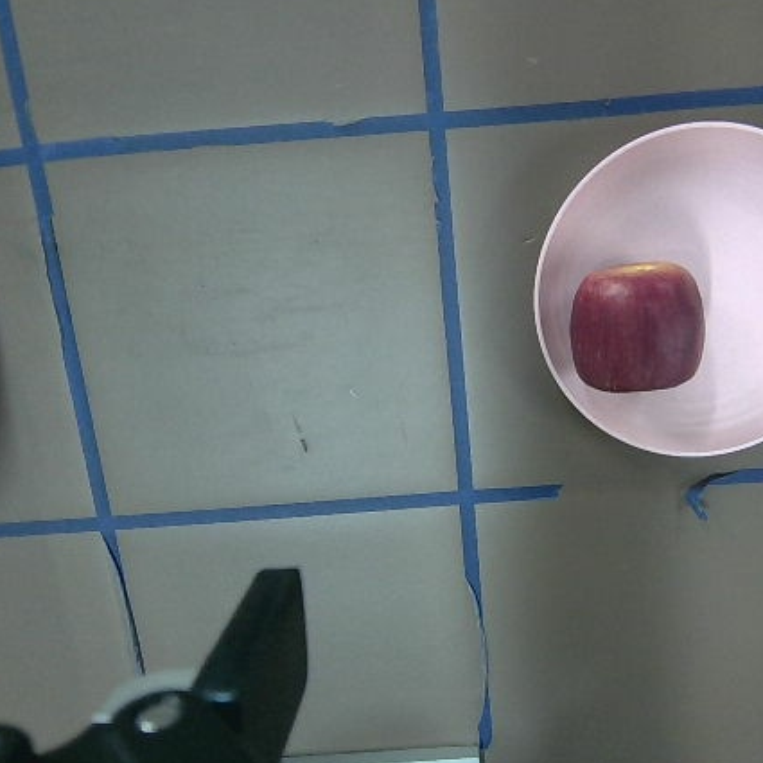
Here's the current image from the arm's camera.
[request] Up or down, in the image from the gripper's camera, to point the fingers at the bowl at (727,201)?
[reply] Up
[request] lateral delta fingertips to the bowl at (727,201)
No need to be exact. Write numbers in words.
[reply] Right twelve centimetres
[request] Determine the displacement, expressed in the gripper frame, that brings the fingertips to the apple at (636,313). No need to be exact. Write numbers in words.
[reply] Right six centimetres / up two centimetres / forward thirty centimetres
